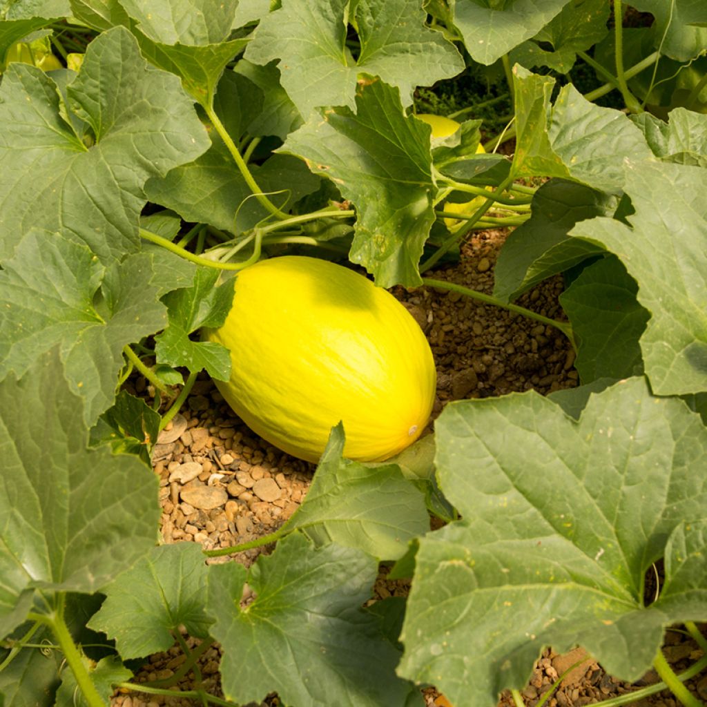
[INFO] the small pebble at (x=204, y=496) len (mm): 43
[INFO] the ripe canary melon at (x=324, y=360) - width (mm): 163
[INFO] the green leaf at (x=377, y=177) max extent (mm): 174
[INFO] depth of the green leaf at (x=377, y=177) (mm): 1072
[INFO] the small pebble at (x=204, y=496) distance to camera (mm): 1136
